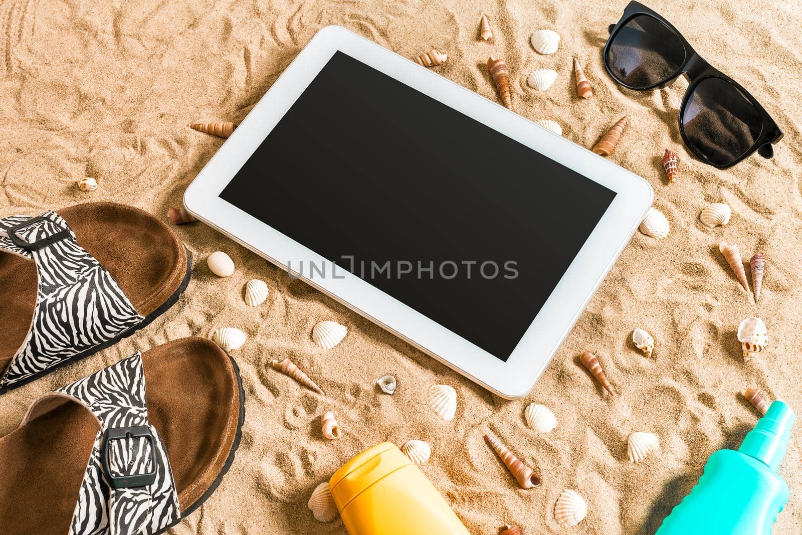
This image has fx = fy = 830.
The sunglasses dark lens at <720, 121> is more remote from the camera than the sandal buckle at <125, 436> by 79 mm.
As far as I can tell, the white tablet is 555 mm from the camera.
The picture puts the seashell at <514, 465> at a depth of 537 mm.
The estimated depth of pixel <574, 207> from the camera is 552 mm.
